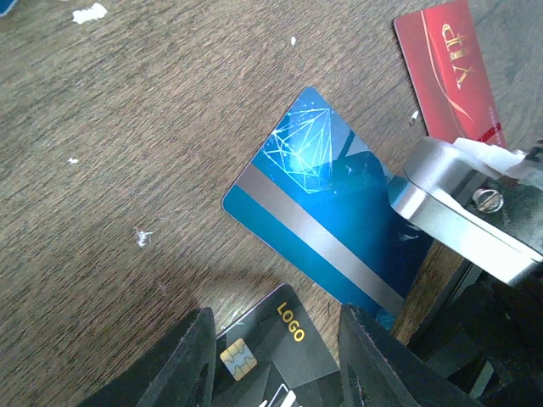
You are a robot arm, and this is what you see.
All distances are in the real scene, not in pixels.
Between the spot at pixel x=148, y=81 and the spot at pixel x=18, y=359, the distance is 76 mm.
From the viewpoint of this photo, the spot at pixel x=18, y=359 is 78 mm away.
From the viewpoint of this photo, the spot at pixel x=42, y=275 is 80 mm away.
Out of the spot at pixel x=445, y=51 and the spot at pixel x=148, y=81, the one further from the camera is the spot at pixel x=445, y=51.
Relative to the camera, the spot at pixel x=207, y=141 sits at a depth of 99 mm.
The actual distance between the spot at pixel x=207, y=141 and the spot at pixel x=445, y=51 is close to 121 mm.
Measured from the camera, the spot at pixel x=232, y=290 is 102 mm away.
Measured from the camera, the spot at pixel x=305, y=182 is 114 mm away.
